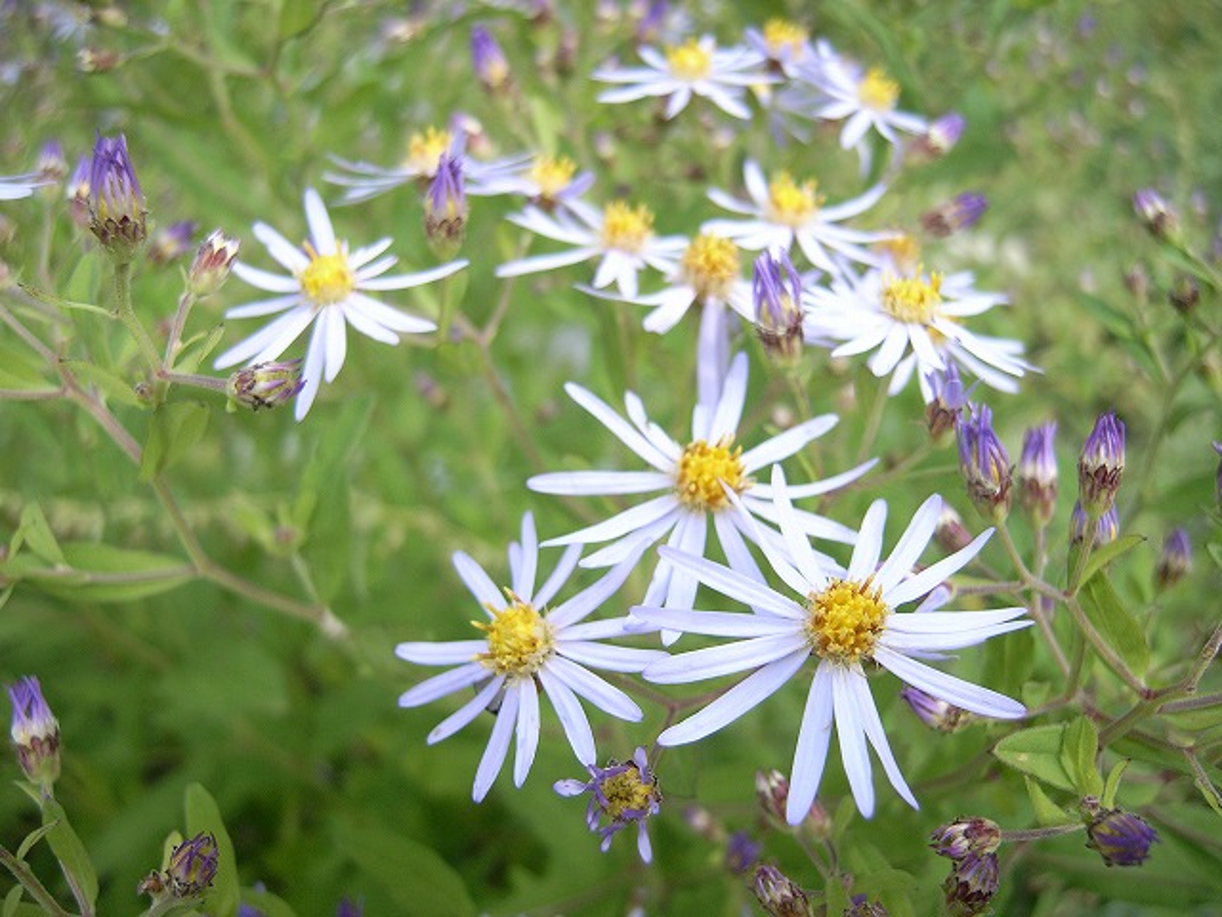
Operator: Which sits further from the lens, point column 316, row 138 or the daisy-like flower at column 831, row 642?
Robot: point column 316, row 138
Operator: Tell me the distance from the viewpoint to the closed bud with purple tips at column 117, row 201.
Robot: 5.5 inches
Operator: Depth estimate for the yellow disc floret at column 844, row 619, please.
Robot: 5.2 inches
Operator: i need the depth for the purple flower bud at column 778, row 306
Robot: 5.9 inches
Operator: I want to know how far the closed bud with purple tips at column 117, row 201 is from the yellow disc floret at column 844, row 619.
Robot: 2.7 inches
